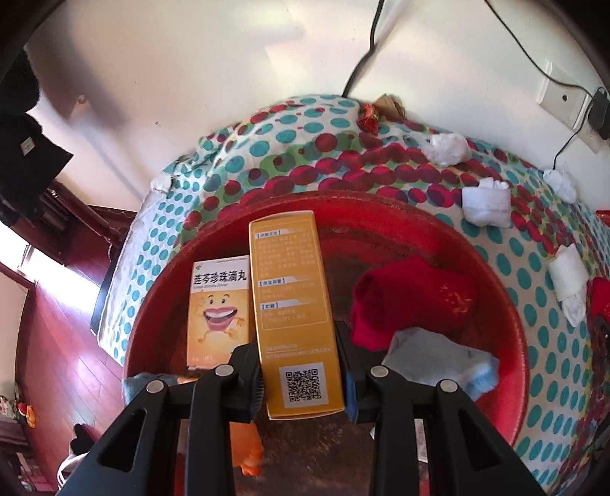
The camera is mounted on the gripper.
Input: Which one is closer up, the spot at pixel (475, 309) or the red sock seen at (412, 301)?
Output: the red sock seen at (412, 301)
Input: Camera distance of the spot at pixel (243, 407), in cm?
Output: 6.4 centimetres
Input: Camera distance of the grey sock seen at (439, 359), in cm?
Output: 10.8 centimetres
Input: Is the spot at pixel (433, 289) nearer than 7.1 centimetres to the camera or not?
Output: no
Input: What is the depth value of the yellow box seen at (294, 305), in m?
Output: 0.092 metres
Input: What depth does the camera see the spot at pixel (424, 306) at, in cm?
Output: 12.7 centimetres
